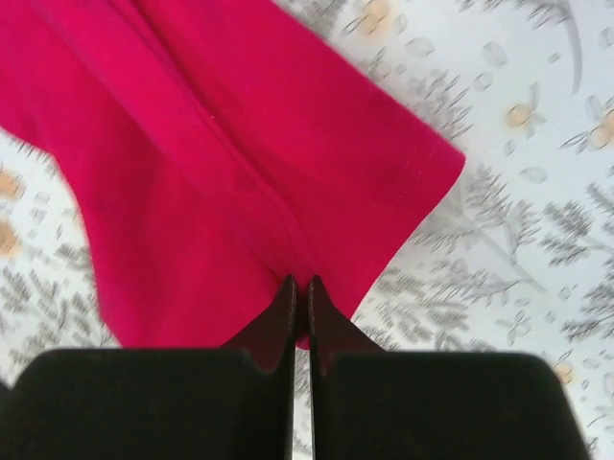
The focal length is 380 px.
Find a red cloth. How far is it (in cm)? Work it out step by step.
Pixel: (231, 160)
Opposite edges: (63, 172), (458, 172)
Size in the image = 458 − 63 = 395 px
Physical size ≈ 20.2 cm
Depth = focal length × physical size ÷ size in the image = 380 × 20.2 ÷ 395 = 19.4 cm
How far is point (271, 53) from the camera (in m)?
0.169
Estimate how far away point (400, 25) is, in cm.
16.2
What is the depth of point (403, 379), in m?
0.032
